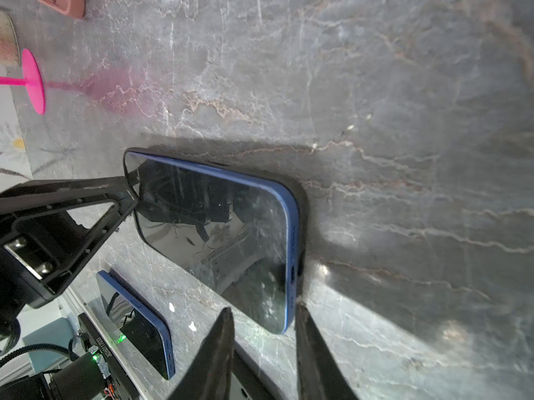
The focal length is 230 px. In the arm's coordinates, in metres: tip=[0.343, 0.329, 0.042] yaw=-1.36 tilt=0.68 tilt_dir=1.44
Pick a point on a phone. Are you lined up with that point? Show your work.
Phone: at (144, 328)
Spot straight below the gripper: (282, 296)
Gap right in the picture: about -0.172 m
Gap up in the picture: about -0.119 m
Picture right, in the arm's axes = (cos(yaw), sin(yaw)) = (cos(-1.36), sin(-1.36)) = (0.209, -0.978)
Picture up, in the arm's axes = (-sin(yaw), cos(yaw)) = (0.978, 0.209)
Move = gap right * picture right + gap up * picture up = -0.172 * (0.209, -0.978) + (-0.119) * (0.978, 0.209) = (-0.152, 0.143) m
Target = tip + move = (0.343, 0.329) + (-0.152, 0.143) = (0.191, 0.472) m
Distance to move = sqrt((-0.152)^2 + 0.143^2) = 0.209 m
Lined up (within 0.02 m)? 0.209 >= 0.02, so no
